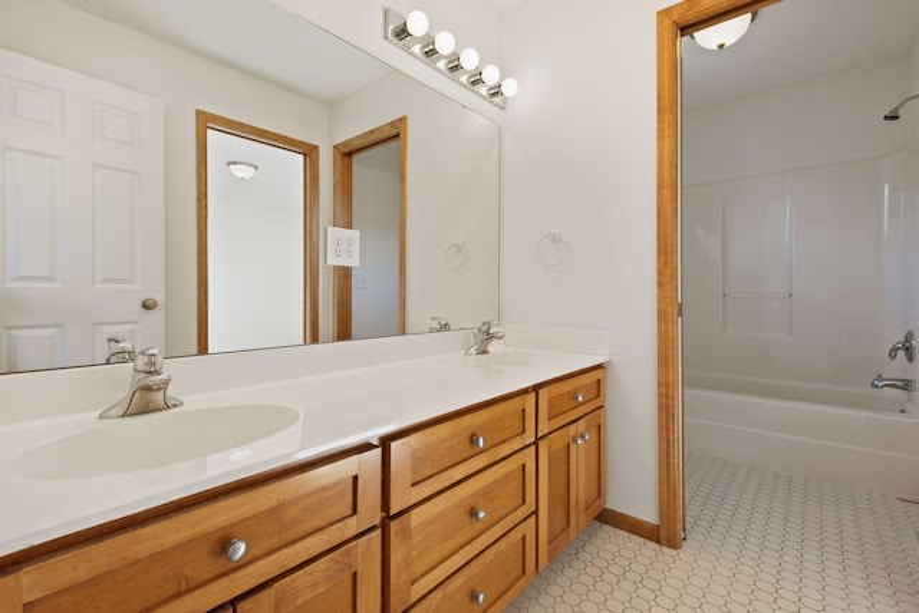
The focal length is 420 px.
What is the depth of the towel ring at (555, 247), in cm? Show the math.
Edges: (552, 230), (552, 268)
Physical span ≈ 16.8 cm
Apparent span = 268 − 230 = 38 px
Distance = focal length × physical span / apparent span = 420 × 16.8 / 38 = 185.7 cm
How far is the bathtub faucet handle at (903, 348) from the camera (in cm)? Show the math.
Edges: (909, 329), (909, 363)
Physical span ≈ 18.0 cm
Apparent span = 363 − 329 = 34 px
Distance = focal length × physical span / apparent span = 420 × 18.0 / 34 = 222.4 cm
